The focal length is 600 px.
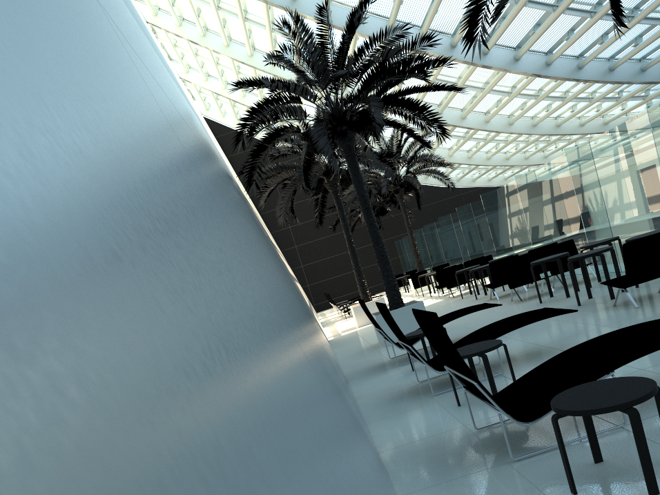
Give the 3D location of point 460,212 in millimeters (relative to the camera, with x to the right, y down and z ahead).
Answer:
(4379, -1136, 20731)

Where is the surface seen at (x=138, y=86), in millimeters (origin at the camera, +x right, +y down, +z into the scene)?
(-767, -631, 2569)

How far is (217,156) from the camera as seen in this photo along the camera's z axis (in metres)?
11.1

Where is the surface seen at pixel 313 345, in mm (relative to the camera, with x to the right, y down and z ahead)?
(-134, 767, 4698)

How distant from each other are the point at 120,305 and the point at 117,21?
3696 mm

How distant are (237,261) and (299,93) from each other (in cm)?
993

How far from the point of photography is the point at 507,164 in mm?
31253

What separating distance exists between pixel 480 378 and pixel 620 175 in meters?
6.54

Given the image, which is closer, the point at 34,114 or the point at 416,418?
the point at 34,114

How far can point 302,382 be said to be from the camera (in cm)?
206

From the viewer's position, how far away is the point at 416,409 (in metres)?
6.20

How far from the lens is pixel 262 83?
450 inches

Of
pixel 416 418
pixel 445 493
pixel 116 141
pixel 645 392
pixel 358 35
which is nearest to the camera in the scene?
pixel 116 141

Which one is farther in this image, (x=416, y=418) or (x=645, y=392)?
(x=416, y=418)

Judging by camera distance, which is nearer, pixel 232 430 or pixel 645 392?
pixel 232 430

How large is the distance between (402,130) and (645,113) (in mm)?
4954

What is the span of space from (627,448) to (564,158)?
10.8 m

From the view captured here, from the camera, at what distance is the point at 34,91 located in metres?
0.82

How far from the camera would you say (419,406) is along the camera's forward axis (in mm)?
6280

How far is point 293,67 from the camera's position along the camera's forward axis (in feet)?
37.5

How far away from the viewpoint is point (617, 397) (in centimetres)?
312

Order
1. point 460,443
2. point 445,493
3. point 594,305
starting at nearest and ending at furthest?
point 445,493, point 460,443, point 594,305

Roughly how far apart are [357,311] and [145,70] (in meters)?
14.6
